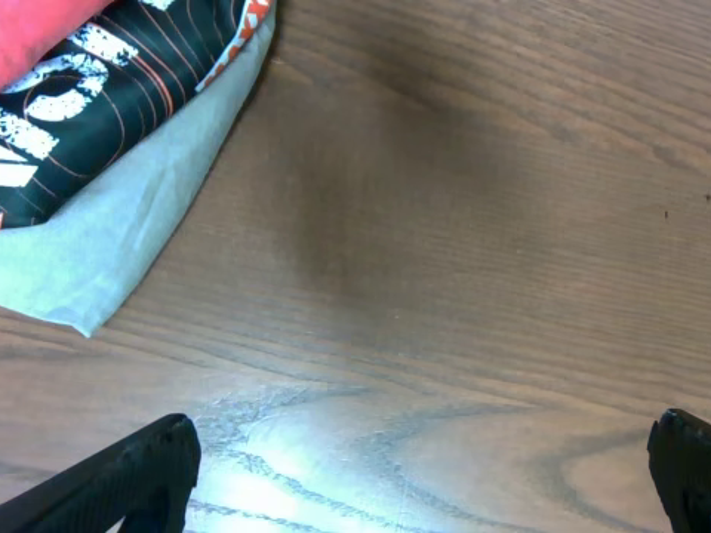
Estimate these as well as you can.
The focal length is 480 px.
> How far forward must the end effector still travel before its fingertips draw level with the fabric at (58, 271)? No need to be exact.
0.14 meters
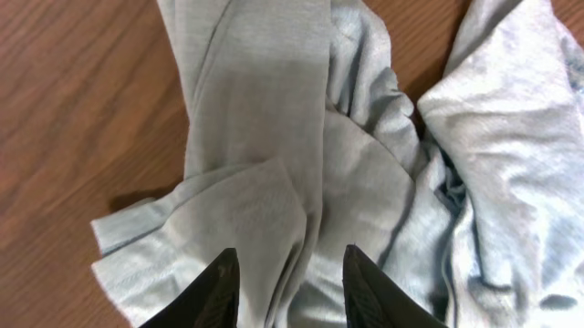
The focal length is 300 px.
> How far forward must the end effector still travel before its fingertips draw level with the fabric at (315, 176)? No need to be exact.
0.05 meters
